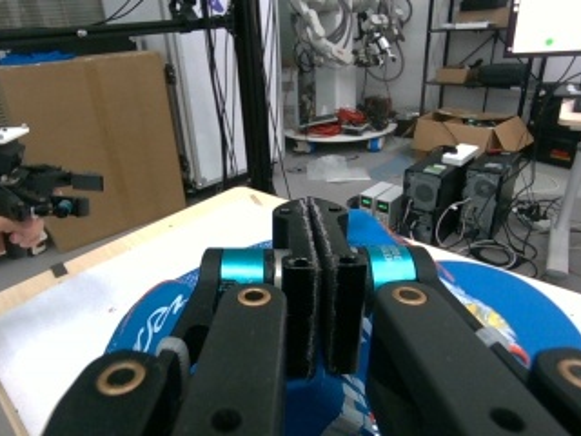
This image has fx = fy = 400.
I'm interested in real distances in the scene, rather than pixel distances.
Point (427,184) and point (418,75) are 6.5 ft apart.
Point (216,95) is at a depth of 4.6 ft.
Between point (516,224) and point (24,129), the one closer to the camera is point (24,129).
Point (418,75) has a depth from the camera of 10.9 ft.
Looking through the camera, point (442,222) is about 5.8 ft away.
